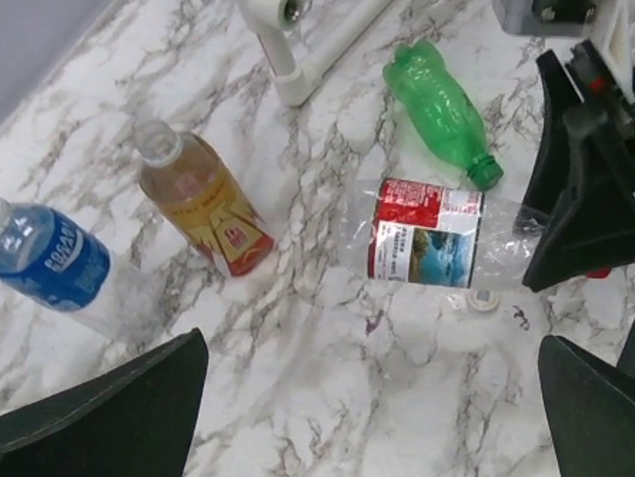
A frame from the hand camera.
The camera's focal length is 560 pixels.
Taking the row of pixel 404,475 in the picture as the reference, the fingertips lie above it.
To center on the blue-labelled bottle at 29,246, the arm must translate left.
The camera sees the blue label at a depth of 402 millimetres.
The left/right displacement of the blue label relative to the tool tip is 234 millimetres to the left.
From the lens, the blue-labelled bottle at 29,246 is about 377 millimetres away.
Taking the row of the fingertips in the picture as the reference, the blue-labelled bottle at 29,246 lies above it.
